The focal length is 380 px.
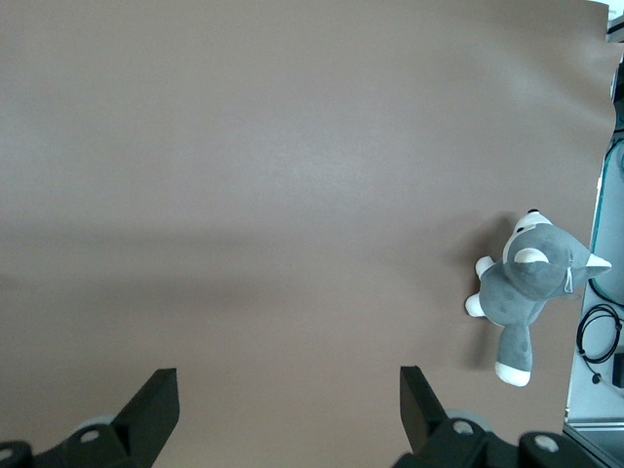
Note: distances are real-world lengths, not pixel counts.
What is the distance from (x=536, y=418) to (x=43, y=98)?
1031 millimetres

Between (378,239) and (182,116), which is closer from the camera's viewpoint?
(182,116)

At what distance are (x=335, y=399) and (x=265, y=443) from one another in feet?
0.485

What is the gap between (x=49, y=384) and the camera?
24.07 inches

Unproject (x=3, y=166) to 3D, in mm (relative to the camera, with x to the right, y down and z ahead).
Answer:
(-468, -105, 563)

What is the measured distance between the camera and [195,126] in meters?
0.592

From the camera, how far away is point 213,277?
0.625 metres

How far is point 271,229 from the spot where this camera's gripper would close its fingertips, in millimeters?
473

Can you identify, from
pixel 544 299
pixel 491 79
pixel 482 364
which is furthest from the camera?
pixel 482 364

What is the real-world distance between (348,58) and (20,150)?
20.67 inches

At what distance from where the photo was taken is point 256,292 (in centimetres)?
63.7

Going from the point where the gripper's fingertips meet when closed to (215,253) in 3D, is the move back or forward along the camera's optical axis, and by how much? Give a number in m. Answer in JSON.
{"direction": "forward", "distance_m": 0.457}

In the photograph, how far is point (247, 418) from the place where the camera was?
2.172 ft

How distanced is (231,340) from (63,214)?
33.3 cm

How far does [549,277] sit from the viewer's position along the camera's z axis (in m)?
0.537

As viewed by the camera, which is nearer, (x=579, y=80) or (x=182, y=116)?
(x=182, y=116)

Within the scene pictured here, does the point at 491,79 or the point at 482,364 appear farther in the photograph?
the point at 482,364

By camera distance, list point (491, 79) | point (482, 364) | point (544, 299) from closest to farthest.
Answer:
point (544, 299)
point (491, 79)
point (482, 364)

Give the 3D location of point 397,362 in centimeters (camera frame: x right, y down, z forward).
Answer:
(15.1, 23.1, 68.5)

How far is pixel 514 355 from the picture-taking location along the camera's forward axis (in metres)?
0.596

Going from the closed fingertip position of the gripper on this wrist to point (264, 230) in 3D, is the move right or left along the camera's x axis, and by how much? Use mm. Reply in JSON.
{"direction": "left", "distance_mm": 71}

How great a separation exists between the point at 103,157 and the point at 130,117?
0.244ft

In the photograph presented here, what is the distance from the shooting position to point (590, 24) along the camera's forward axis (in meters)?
0.651

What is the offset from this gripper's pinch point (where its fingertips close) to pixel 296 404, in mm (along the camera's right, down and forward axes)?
(-20, 241, 507)

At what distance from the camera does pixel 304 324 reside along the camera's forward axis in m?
0.654

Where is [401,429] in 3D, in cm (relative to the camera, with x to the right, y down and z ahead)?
(16.3, 36.4, 70.3)

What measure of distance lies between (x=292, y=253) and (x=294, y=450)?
1.192 feet
